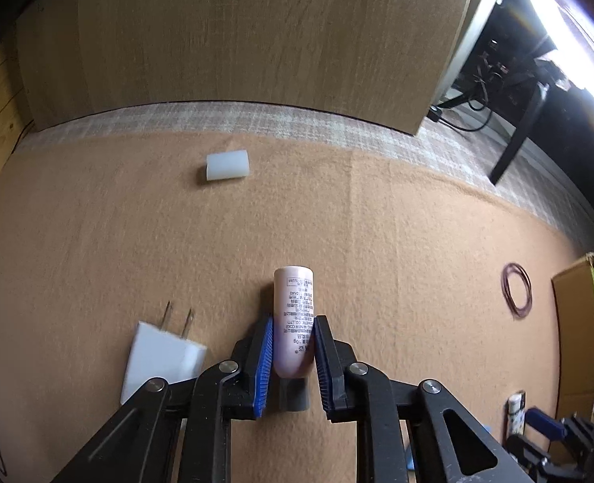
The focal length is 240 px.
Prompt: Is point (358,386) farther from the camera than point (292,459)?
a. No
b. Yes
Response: a

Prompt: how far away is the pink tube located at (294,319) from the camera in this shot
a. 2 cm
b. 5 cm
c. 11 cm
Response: c

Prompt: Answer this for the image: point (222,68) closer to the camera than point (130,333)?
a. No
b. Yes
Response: a

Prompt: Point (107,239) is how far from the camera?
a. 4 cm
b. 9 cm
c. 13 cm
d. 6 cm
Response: c

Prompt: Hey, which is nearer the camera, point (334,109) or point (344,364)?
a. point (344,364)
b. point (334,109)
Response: a

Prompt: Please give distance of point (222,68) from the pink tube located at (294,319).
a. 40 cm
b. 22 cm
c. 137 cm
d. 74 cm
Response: b

